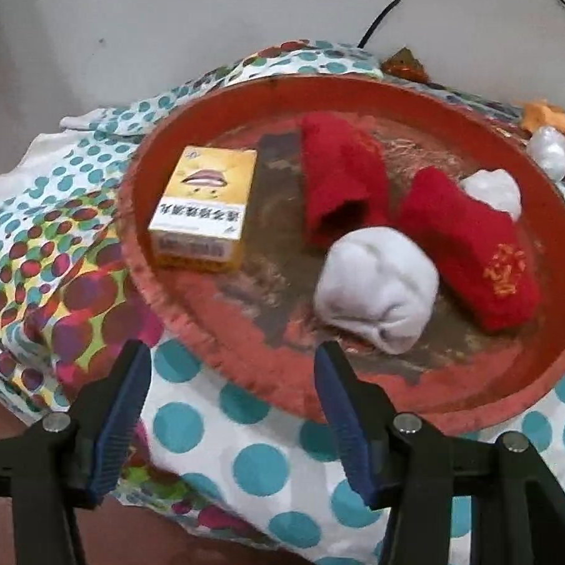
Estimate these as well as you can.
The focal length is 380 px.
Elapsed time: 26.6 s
**Is the width of the yellow box at (203, 210) above 2.2 cm?**
yes

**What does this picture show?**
A robot gripper is in front of a round red tray holding a small box and some red and white bundles of fabric.

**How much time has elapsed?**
26.6 s

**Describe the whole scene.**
A large round reddish tray with a worn, dark center sits on a patterned cloth with teal dots and multicolored spots. On the tray are a yellow and white box, red fabric items that look like socks, and white balled-up fabric items. Two dark gripper fingers reach in from the bottom of the view, and a plain pale wall is behind.

